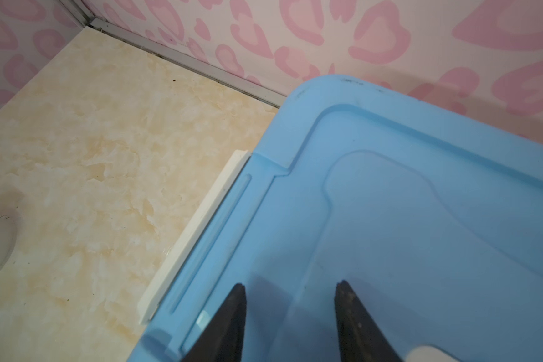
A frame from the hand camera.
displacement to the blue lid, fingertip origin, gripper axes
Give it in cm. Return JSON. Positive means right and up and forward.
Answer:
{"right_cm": 5.2, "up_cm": 2.9, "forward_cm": 3.2}
